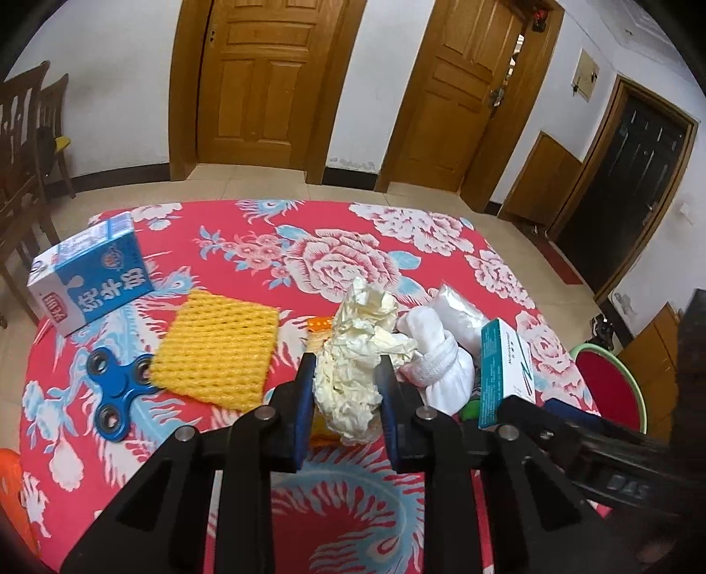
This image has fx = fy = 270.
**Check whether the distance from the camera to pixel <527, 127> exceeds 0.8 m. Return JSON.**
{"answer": true}

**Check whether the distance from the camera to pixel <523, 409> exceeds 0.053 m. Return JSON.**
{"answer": true}

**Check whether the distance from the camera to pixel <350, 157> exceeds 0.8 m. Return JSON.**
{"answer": true}

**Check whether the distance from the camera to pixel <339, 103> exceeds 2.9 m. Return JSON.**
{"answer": false}

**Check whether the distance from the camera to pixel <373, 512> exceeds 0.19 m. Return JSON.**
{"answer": false}

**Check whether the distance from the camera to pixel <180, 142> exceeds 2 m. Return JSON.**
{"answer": false}

